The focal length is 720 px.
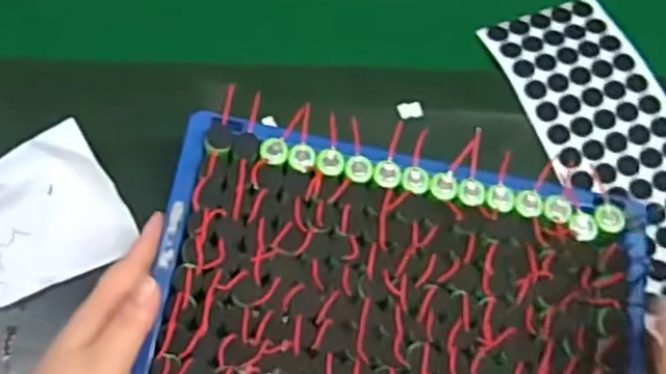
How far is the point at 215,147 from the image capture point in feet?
1.516

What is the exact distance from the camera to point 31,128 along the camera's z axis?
1.658 ft

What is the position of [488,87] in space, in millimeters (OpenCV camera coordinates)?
(121, -81, 605)

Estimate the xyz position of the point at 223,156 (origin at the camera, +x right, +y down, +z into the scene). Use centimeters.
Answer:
(-7.3, -2.0, 45.9)

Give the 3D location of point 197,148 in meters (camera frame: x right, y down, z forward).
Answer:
(-0.091, -0.026, 0.464)

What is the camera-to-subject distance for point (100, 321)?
1.267 ft

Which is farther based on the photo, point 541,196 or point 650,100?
point 650,100

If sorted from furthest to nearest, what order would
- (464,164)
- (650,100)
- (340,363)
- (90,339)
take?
(650,100), (464,164), (340,363), (90,339)

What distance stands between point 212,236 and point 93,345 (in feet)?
0.335

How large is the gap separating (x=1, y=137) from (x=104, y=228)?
10.3 cm

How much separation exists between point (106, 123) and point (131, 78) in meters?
0.043

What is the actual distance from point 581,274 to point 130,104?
0.339 meters

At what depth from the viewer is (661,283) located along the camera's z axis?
56.7 cm

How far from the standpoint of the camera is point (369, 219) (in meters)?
0.464

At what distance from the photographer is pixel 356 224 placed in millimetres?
460

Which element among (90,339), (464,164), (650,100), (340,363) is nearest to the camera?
(90,339)

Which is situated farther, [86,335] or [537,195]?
[537,195]

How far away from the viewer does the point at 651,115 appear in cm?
61.4

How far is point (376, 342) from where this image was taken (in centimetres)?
44.4

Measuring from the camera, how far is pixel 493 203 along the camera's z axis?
477 mm

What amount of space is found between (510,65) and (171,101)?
27.6 centimetres

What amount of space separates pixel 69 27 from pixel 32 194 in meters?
0.406

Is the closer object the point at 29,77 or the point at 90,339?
the point at 90,339
